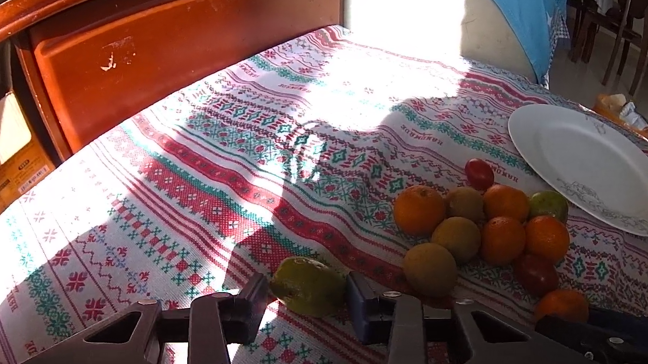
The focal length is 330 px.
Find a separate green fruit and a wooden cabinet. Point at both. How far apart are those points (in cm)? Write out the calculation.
Separate green fruit: pixel (308, 286), depth ≈ 13.7 cm
Wooden cabinet: pixel (183, 26), depth ≈ 28.7 cm
Gap across the image ≈ 24.8 cm
Depth gap = 28.7 − 13.7 = 15.0 cm
Straight-line distance = √(gap across the image² + depth gap²) = √(24.8² + 15.0²) = 29.0 cm
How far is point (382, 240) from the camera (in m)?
0.191
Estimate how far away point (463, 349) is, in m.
0.073
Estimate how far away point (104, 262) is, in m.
0.178
